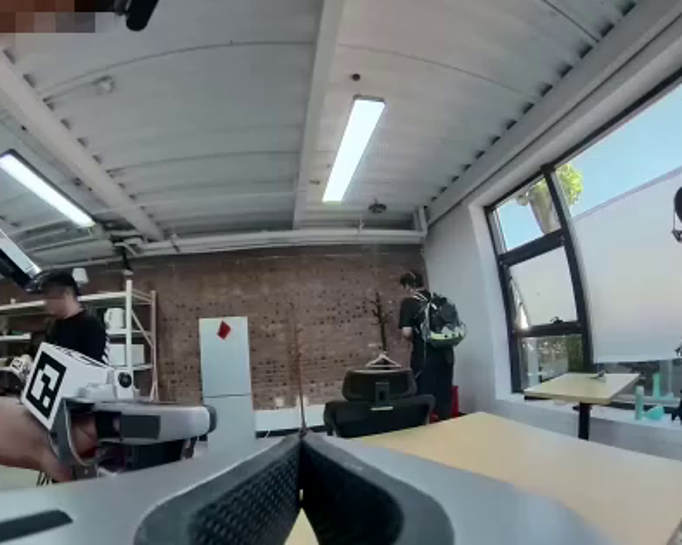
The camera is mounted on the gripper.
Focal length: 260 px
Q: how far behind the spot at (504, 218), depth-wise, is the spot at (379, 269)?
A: About 68 centimeters.
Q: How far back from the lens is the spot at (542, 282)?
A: About 211 centimeters.
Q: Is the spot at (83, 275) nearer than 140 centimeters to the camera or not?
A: No.
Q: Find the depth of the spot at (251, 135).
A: About 176 centimeters.
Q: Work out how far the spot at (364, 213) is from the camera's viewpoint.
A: About 300 centimeters.
